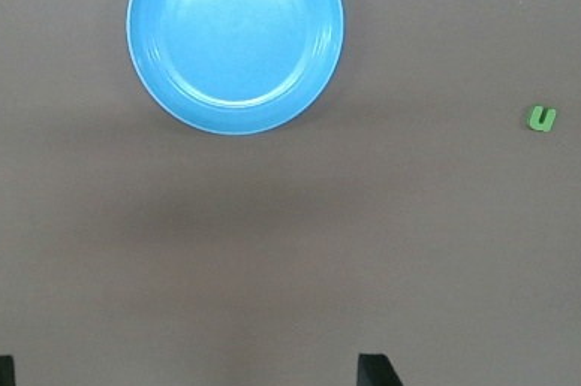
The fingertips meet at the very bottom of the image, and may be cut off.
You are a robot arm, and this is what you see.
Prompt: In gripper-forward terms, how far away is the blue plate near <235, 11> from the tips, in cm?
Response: It's 39.0 centimetres.

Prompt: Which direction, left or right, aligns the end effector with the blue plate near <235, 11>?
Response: It's right for the blue plate near <235, 11>.

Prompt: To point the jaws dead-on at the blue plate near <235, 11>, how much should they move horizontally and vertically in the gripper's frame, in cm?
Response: Move 2.0 centimetres to the right and 15.6 centimetres up.

